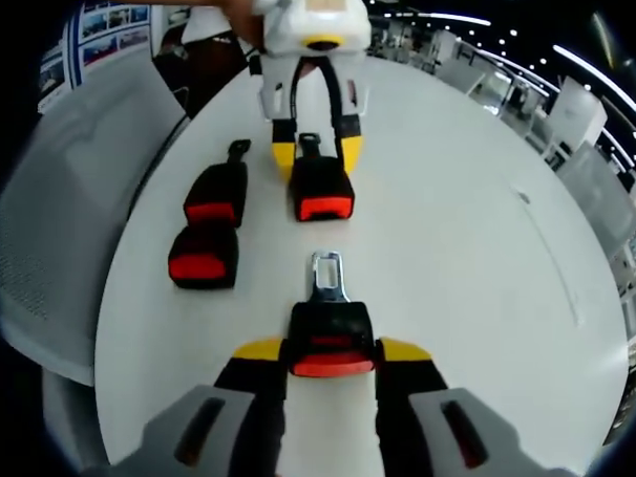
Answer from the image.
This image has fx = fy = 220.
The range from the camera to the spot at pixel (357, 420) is 10.4 cm.
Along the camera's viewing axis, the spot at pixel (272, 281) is 16.0 cm out.
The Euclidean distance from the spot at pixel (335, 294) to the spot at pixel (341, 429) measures 9.5 cm.
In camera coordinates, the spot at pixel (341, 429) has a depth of 10.0 cm.
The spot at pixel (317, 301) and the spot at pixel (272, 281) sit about 3.9 cm from each other.
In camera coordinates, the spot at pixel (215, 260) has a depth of 13.5 cm.
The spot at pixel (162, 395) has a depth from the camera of 9.7 cm.
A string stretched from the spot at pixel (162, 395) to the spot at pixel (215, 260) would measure 11.2 cm.
